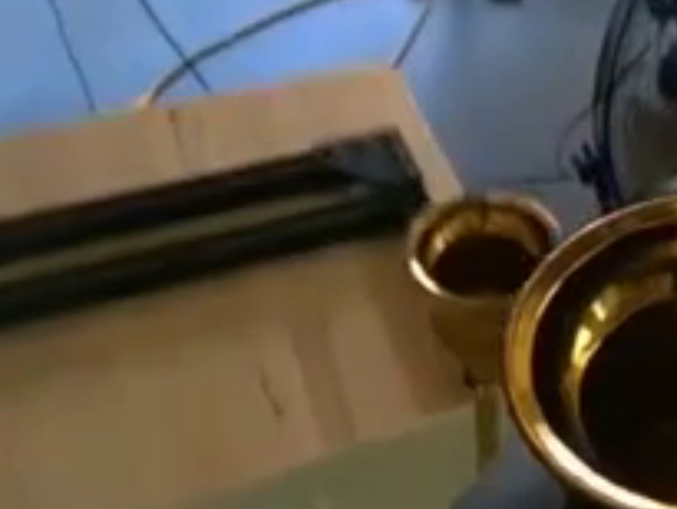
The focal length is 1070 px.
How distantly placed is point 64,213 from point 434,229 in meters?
0.544

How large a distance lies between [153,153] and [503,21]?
1.767 m

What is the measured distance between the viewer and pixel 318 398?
0.634 metres

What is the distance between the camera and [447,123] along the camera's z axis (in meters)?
2.181

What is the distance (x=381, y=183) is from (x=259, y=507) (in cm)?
35.6

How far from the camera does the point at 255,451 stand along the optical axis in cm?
61.5

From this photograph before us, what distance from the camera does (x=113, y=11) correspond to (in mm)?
2555

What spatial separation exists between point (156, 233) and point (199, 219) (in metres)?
0.027

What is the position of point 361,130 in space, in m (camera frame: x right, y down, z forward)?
(0.020, -0.088, 0.788)

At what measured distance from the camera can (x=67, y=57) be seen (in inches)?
96.04

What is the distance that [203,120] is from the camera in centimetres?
81.1

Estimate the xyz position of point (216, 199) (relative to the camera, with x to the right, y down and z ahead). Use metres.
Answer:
(-0.074, -0.035, 0.747)

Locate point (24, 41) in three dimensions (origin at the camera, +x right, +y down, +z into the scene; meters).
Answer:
(-0.631, -0.448, 2.498)

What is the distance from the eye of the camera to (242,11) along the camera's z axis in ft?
8.272

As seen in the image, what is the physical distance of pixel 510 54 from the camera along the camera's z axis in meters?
2.340

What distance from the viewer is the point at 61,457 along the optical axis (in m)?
0.628
